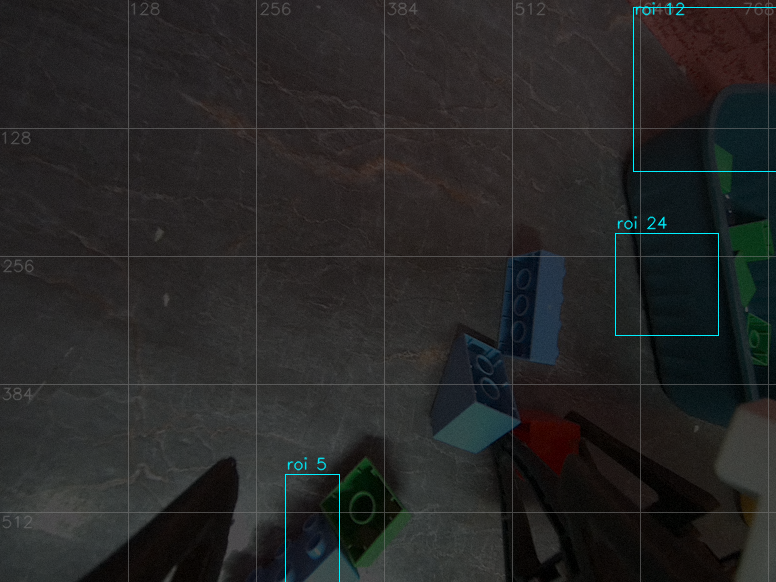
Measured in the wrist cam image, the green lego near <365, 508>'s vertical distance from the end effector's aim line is 0.079 metres down.
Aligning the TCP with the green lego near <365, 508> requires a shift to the left.
